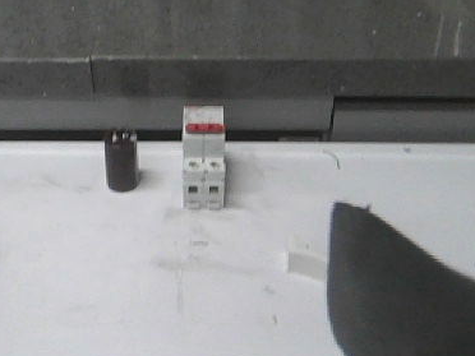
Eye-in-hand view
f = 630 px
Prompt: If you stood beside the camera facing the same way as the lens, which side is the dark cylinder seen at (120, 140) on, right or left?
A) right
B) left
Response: B) left

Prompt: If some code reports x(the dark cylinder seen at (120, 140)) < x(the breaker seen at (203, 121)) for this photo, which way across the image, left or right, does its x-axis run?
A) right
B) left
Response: A) right

